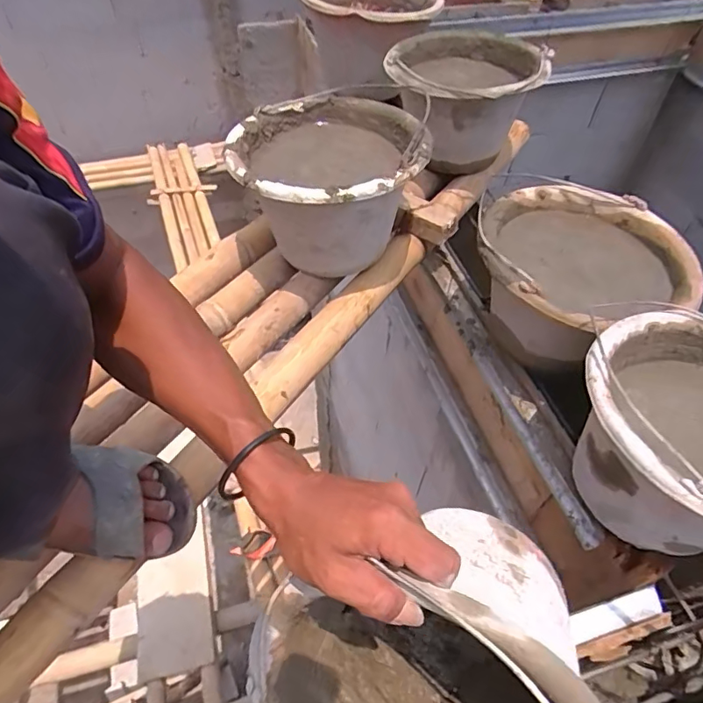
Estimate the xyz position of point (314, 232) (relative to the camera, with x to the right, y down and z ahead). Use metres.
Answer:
(-0.045, -0.144, 0.618)

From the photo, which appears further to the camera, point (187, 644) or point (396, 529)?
point (187, 644)

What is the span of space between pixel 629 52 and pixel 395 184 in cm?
142.5

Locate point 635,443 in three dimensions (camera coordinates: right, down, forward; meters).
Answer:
(0.237, 0.076, 0.426)

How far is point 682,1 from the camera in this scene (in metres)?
1.436

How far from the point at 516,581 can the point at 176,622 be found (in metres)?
1.814

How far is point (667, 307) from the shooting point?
53.4 cm

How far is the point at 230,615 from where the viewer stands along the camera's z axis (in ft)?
6.658

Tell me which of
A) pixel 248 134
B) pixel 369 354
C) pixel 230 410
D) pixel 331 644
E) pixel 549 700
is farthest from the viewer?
pixel 369 354

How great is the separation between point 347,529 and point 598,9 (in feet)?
5.342

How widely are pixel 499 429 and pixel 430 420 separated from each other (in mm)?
474

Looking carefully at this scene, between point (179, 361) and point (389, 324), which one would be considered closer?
point (179, 361)

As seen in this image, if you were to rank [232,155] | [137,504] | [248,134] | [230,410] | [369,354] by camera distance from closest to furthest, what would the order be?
[230,410] < [137,504] < [232,155] < [248,134] < [369,354]

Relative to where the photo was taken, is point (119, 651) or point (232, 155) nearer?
point (232, 155)

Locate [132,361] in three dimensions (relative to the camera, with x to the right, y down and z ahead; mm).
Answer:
(-150, 7, 349)

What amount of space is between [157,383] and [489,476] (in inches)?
23.35

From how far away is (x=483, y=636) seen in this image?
26.9 cm

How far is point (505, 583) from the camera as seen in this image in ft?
1.130

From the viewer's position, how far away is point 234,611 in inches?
80.81

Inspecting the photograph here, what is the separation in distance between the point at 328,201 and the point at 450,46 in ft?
1.594

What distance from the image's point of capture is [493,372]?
0.707m

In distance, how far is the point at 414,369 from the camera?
1.277 m

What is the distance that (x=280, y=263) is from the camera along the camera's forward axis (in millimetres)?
735
